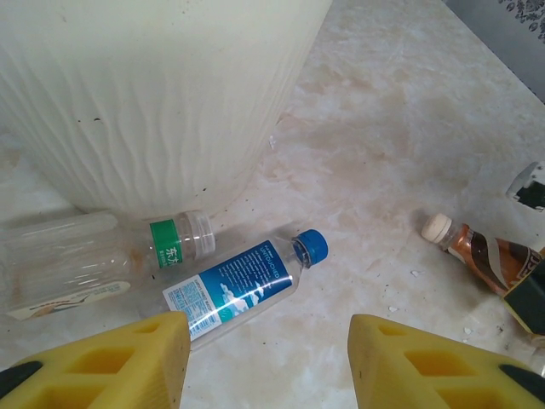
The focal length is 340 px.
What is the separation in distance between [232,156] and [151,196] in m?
0.068

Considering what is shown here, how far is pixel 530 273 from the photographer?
26.8cm

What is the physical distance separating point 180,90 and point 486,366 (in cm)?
15.1

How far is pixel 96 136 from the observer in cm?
18.0

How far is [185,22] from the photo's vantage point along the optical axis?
125 mm

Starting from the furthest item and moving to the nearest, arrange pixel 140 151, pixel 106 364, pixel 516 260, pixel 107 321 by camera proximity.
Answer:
pixel 516 260 > pixel 107 321 > pixel 140 151 > pixel 106 364

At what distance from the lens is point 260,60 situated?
165 millimetres

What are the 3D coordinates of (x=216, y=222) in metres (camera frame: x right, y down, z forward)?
(-0.049, 0.015, 0.330)

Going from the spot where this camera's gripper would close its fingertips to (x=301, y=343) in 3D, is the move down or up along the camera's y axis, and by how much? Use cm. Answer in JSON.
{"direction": "down", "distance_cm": 8.5}

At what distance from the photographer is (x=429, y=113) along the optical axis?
48.8 centimetres

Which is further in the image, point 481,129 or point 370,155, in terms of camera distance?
point 481,129

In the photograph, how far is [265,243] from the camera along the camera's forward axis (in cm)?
26.9

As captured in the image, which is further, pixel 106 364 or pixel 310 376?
pixel 310 376

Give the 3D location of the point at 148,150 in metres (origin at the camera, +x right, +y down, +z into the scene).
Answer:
(-0.069, -0.033, 0.195)

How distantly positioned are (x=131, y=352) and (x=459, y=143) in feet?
1.692

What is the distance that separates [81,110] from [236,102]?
0.077 metres

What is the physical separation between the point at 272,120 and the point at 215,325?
152 millimetres

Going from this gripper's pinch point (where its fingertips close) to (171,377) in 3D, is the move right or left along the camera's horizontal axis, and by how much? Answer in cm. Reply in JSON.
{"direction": "left", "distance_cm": 2.3}

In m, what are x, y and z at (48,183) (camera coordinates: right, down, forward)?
(-0.203, -0.022, 0.309)

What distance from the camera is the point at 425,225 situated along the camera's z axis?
374 mm

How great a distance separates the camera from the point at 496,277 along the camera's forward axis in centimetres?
33.3

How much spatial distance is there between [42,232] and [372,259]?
0.304 m

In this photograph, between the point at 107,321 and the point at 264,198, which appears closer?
the point at 107,321

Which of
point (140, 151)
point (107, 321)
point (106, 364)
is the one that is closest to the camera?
point (106, 364)

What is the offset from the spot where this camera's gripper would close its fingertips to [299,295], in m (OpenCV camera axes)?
(0.030, 0.048, 0.219)

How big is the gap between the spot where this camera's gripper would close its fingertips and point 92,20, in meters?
0.121

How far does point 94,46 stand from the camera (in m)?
0.127
